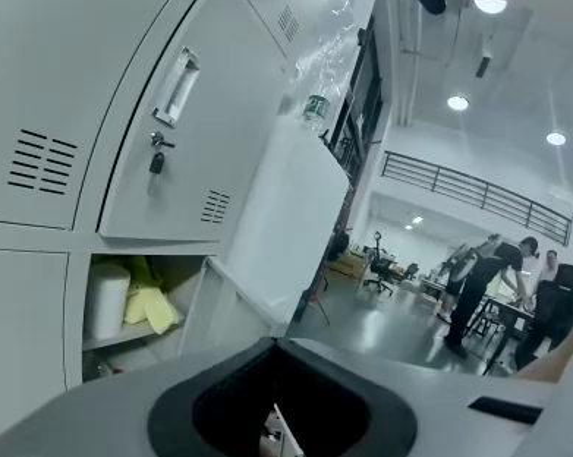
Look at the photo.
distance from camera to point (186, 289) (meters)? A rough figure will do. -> 0.54
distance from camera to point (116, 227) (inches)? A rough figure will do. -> 10
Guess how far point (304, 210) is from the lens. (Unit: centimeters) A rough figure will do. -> 64
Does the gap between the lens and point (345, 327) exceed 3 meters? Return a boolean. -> False
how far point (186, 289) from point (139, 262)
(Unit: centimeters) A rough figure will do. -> 15
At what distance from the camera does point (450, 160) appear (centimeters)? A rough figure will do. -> 463
